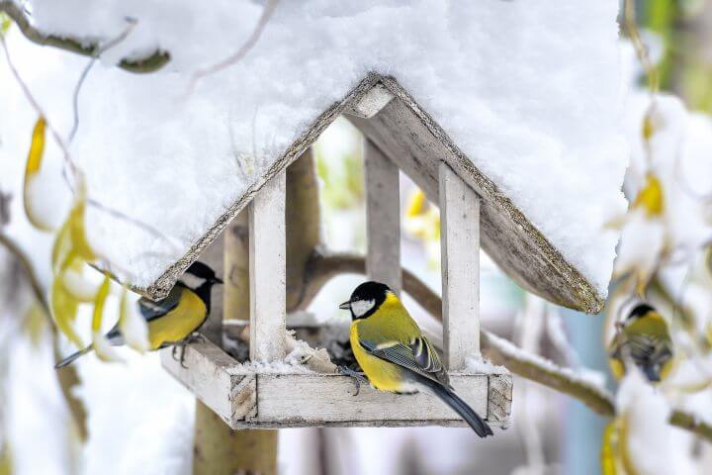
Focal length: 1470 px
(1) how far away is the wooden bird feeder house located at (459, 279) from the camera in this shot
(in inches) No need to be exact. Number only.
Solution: 42
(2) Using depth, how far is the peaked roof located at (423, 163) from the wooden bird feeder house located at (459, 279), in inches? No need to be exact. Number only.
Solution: 5
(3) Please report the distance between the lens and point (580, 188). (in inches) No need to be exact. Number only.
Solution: 41
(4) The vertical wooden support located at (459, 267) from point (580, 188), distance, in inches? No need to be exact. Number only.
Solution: 4
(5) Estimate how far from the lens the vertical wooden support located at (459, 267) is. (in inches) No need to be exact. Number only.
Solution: 42
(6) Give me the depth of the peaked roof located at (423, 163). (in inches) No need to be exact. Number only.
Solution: 45
